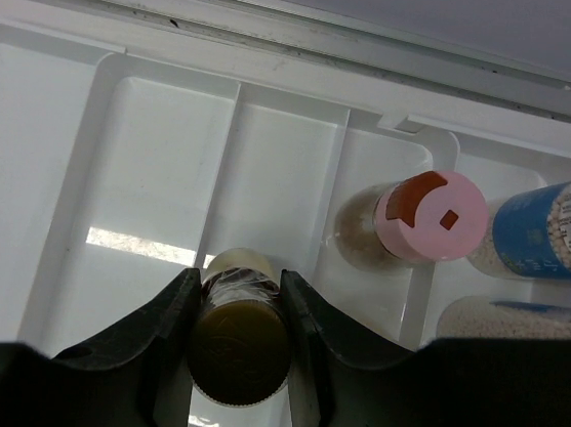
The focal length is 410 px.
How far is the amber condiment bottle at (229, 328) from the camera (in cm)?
10.5
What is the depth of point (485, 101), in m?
0.344
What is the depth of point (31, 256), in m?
0.305
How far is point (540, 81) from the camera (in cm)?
34.4
